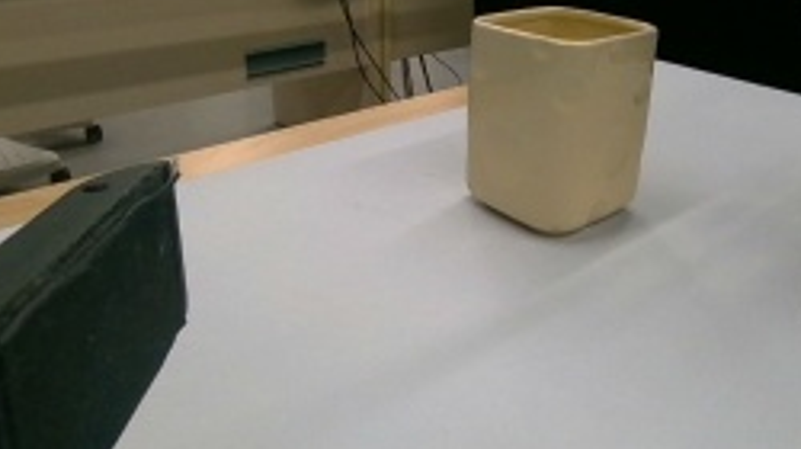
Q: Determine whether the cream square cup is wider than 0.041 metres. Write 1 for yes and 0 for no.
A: 1
